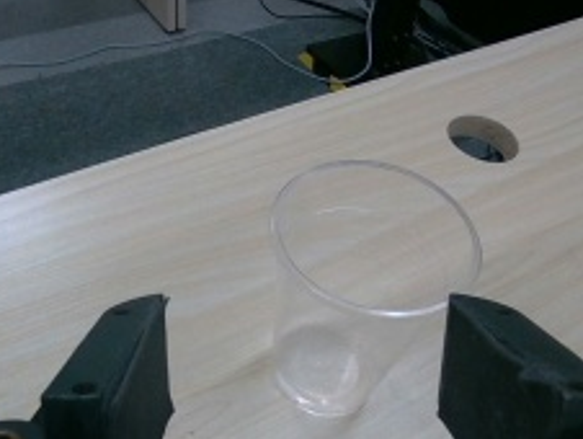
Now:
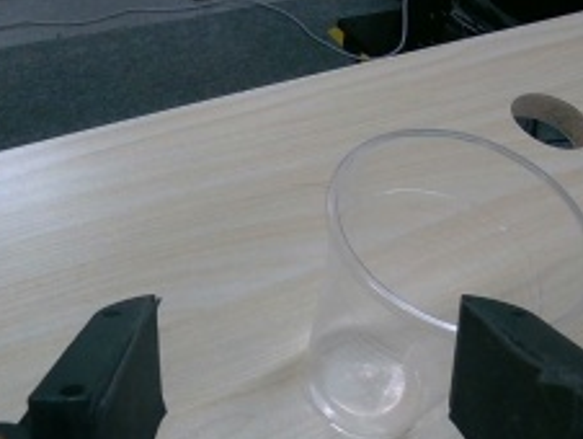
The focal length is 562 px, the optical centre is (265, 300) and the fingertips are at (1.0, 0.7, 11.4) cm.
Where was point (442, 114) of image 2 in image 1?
[385, 139]
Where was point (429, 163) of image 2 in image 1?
[356, 186]
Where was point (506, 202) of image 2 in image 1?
[423, 218]
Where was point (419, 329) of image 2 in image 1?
[369, 324]
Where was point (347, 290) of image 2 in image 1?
[299, 297]
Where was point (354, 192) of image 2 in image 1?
[297, 212]
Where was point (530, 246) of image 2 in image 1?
[441, 258]
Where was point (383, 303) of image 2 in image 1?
[331, 305]
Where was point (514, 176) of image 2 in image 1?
[426, 197]
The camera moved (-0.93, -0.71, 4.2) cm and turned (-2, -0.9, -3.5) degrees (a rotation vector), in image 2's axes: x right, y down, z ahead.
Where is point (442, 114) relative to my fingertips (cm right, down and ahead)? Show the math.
In image 1: (385, 139)
Lens distortion: small
Without the rotation = (385, 139) rotated by (2, 0.9, 3.5) degrees = (406, 125)
Disparity in x = 406 - 442 = -36 px
Pixels from centre = 406 - 265 = 141 px
Depth = (focal length * move right - pixels from centre * move ahead) / disparity = (562 * (-0.93) - 141 * 4.2) / (-36) = (-522.66 - 592.2) / (-36) = -1114.86 / (-36) = 31.0 cm
Right of the camera = (x - centre x) * depth / focal length = (442 - 265) * 31.0 / 562 = 9.8 cm
Down from the camera = (y - centre y) * depth / focal length = (114 - 300) * 31.0 / 562 = -10.3 cm
From the fingertips = (right, down, depth) - fingertips = (9.8, -10.3, 31.0) - (1.0, 0.7, 11.4) = (8.8, -11.0, 19.6) cm
Is that point where the fingertips would close? no
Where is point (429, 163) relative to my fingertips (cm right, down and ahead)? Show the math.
In image 1: (356, 186)
Lens distortion: small
Without the rotation = (356, 186) rotated by (2, 0.9, 3.5) degrees = (373, 171)
Disparity in x = 373 - 429 = -56 px
Pixels from centre = 373 - 265 = 108 px
Depth = (focal length * move right - pixels from centre * move ahead) / disparity = (562 * (-0.93) - 108 * 4.2) / (-56) = (-522.66 - 453.6) / (-56) = -976.26 / (-56) = 17.4 cm
Right of the camera = (x - centre x) * depth / focal length = (429 - 265) * 17.4 / 562 = 5.1 cm
Down from the camera = (y - centre y) * depth / focal length = (163 - 300) * 17.4 / 562 = -4.2 cm
From the fingertips = (right, down, depth) - fingertips = (5.1, -4.2, 17.4) - (1.0, 0.7, 11.4) = (4.1, -4.9, 6.0) cm
Is that point where the fingertips would close? no
